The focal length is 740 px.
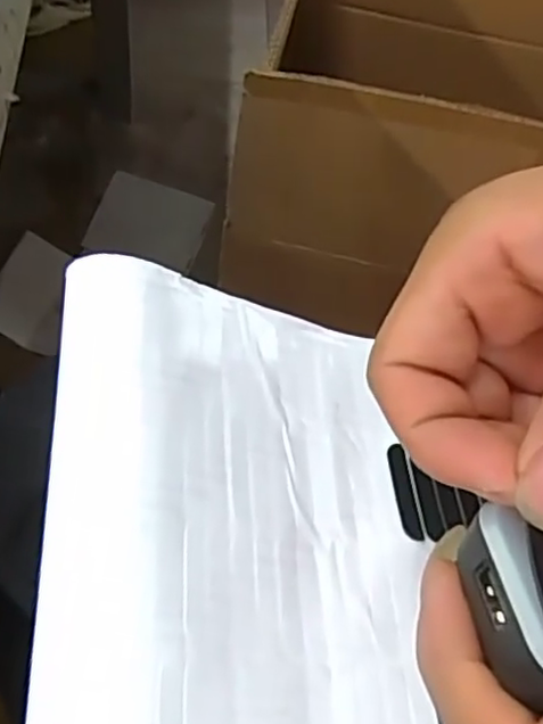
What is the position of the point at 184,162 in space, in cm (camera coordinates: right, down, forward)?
(-14.9, -34.2, 125.0)

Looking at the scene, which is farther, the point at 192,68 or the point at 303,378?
the point at 192,68

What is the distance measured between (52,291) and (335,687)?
92.1 cm

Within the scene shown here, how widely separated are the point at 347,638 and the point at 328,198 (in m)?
0.444

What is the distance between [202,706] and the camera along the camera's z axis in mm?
208

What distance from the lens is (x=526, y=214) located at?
16.6cm

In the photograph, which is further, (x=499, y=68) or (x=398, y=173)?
(x=499, y=68)

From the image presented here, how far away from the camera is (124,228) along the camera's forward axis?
1116 millimetres

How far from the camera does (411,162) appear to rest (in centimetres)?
58.1

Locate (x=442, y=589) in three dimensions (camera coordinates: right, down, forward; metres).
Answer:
(0.036, 0.049, 0.165)

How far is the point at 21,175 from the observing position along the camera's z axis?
1089 mm

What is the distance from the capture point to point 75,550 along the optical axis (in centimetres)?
20.9

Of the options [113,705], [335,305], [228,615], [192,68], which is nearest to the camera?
[113,705]

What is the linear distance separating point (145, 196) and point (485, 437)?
1.041 m

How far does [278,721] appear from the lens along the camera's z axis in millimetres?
222

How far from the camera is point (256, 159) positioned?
60.4cm

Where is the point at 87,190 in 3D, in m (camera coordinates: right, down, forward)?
(-0.297, -0.276, 1.163)

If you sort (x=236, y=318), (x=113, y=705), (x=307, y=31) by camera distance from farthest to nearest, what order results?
(x=307, y=31) > (x=236, y=318) > (x=113, y=705)

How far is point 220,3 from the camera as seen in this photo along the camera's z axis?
4.537 feet

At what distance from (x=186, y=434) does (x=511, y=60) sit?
2.574ft

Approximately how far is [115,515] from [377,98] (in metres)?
0.412

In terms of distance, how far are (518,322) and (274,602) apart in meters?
0.120

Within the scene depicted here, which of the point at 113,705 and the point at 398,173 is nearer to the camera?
the point at 113,705
